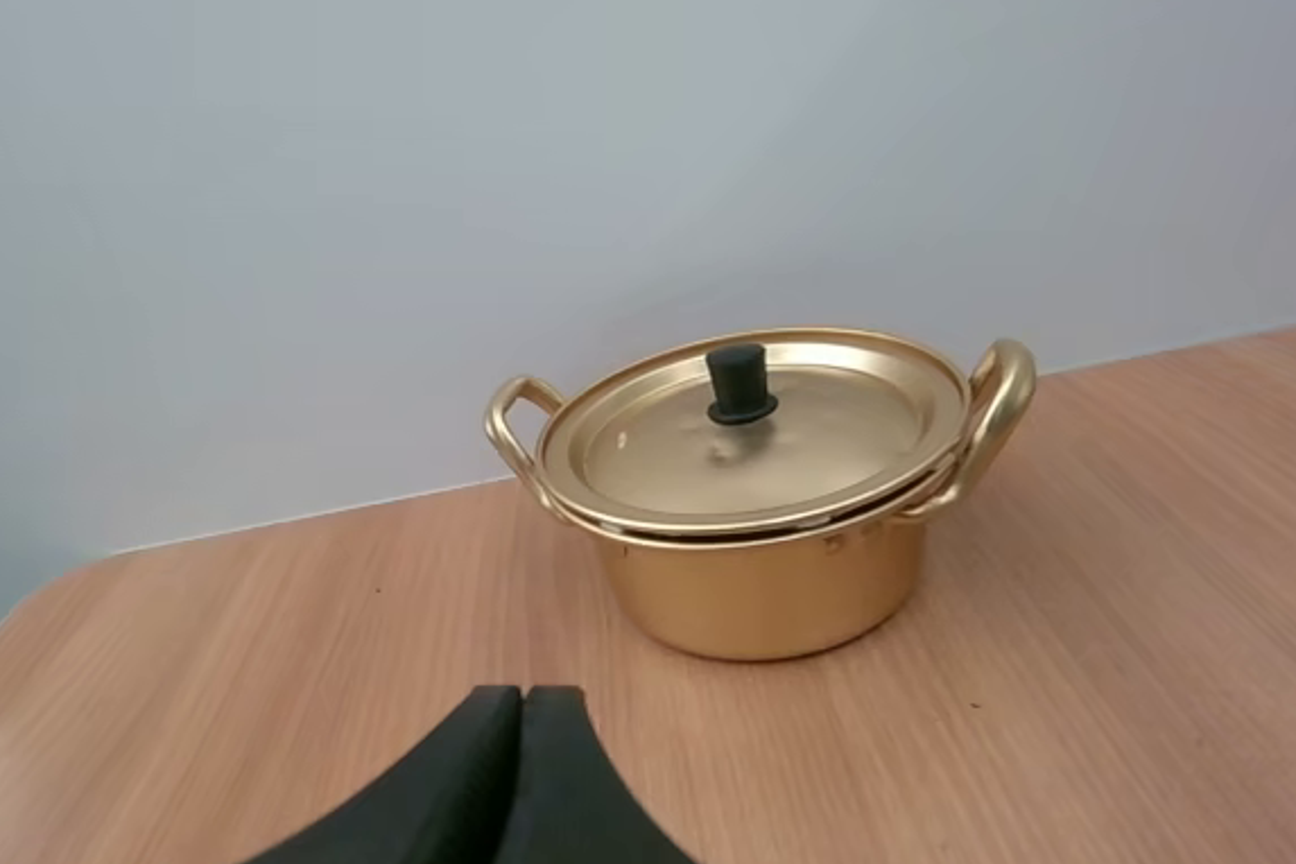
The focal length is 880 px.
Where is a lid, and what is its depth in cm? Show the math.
Location: (765, 430)
Edge pixels: (542, 459), (966, 406)
Apparent size = √((966 − 542)² + (459 − 406)²) = 427 px
Real size ≈ 15.7 cm
Depth = focal length × real size ÷ apparent size = 880 × 15.7 ÷ 427 = 32.4 cm
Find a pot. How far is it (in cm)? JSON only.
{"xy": [754, 480], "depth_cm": 30.2}
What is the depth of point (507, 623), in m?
0.384
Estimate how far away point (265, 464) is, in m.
0.498
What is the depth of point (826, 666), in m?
0.323
